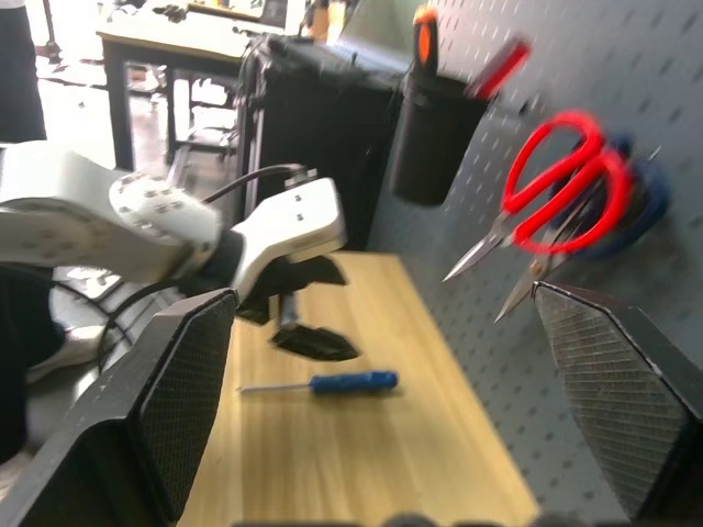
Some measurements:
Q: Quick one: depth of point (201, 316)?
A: 8.2cm
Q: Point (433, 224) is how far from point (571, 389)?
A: 45.2cm
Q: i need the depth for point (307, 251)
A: 27.8cm
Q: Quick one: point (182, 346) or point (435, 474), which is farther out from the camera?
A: point (435, 474)
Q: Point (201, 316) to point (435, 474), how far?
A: 33.1cm
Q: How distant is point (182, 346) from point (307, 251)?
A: 20.5cm
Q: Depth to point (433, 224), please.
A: 53.0cm
